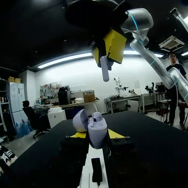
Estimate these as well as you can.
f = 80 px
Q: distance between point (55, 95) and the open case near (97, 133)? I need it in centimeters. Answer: 346.5 centimeters
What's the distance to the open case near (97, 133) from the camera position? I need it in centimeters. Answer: 8.0 centimeters
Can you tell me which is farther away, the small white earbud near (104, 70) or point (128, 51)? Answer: point (128, 51)
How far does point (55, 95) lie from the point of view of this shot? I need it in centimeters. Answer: 316.3 centimeters
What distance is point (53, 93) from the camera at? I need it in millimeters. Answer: 3178 millimeters
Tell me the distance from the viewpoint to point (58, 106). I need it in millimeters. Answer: 2414 millimeters
